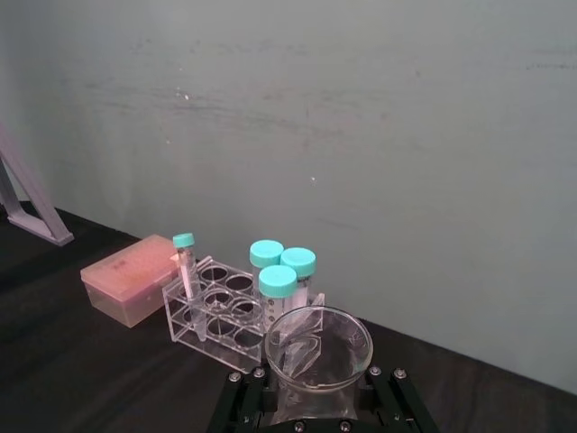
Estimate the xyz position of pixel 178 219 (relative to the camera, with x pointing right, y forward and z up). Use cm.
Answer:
(-31.0, 100.3, -0.7)

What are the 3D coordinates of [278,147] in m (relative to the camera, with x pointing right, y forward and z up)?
(-0.020, 0.744, 0.146)

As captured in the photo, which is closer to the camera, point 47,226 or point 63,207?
point 47,226

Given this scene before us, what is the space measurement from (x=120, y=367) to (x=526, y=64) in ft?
2.116

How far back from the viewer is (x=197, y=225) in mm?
968

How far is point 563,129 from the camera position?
49.9 cm

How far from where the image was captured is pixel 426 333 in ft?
2.415

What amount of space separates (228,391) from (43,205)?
587 mm

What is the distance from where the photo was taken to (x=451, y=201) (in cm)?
61.2

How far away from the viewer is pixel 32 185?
55.7 cm

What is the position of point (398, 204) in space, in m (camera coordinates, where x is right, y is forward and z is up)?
(0.206, 0.660, 0.024)

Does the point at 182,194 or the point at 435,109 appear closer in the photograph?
the point at 435,109

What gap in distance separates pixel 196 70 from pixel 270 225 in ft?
1.249

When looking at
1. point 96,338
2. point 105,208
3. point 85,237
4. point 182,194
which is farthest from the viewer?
point 105,208

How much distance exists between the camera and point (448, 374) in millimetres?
376

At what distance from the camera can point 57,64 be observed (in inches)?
39.67

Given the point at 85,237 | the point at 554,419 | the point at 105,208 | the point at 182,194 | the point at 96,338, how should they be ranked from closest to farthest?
the point at 554,419, the point at 96,338, the point at 85,237, the point at 182,194, the point at 105,208

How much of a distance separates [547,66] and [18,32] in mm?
1321

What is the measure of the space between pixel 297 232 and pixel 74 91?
781 millimetres

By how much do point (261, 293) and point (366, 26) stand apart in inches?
18.93

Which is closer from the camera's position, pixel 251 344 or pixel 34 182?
pixel 251 344

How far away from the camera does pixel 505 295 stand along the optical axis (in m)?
0.627

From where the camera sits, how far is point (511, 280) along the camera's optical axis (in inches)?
24.07
